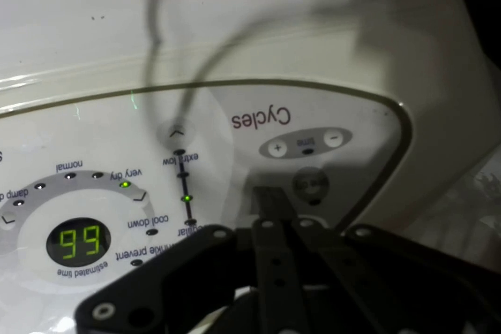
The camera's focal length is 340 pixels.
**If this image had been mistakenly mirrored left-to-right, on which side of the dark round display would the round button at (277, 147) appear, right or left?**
Left.

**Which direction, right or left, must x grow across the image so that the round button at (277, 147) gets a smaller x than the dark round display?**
Left.

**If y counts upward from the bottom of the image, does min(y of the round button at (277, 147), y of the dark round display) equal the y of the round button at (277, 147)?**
No.

